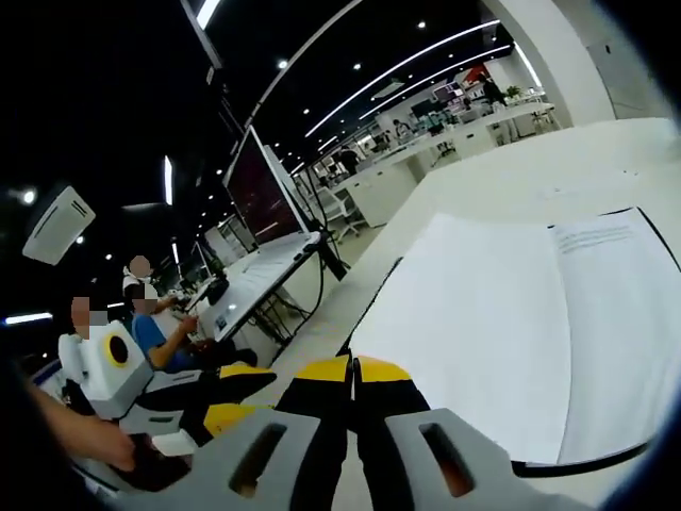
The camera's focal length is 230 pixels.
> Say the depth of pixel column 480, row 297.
9.3 in
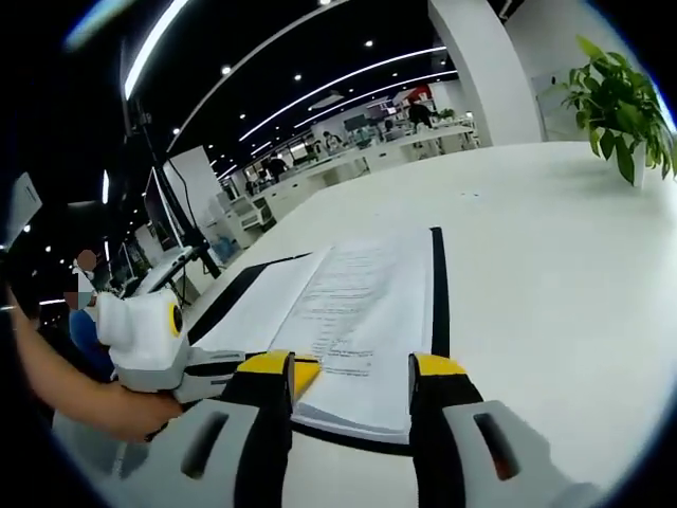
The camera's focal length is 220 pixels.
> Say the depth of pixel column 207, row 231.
142.1 in
